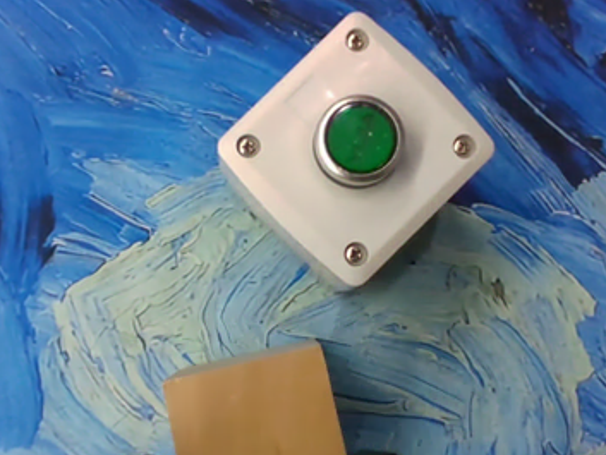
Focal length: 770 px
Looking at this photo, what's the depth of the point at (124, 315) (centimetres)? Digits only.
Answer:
32.4
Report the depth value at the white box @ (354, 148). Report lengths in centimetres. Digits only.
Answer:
25.3
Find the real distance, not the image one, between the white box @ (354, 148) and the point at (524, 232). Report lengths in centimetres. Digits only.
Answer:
11.8
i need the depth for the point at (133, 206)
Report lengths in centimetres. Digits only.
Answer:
32.9
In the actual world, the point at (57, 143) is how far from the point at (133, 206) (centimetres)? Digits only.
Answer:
4.3
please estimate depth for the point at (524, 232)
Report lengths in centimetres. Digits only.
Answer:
33.7
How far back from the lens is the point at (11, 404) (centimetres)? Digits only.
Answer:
31.7
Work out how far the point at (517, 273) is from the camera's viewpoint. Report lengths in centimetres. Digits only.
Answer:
33.5
